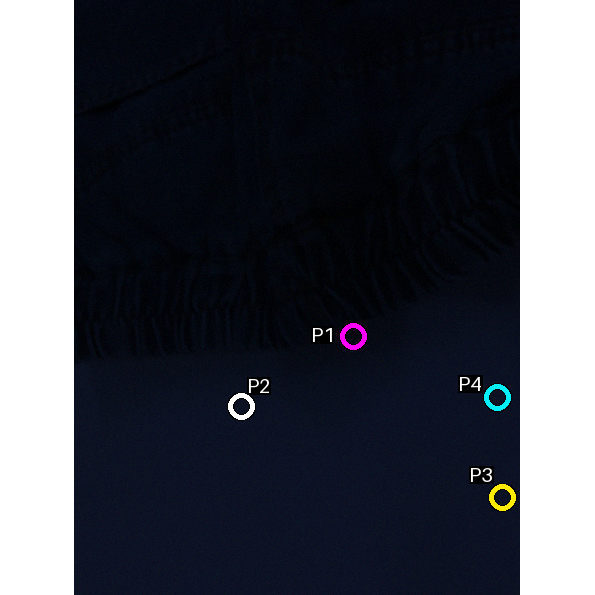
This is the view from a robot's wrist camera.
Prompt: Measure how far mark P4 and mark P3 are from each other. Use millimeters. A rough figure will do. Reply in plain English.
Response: It comes to 37 millimeters.

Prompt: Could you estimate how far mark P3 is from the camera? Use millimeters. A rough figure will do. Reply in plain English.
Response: Estimated at 214 millimeters.

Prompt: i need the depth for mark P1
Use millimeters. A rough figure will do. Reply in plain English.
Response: It's roughly 243 millimeters from the lens.

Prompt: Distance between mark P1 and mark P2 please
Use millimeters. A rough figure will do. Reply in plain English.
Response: Just about 62 millimeters.

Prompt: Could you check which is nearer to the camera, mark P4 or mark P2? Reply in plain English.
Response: Pretty sure it's mark P4.

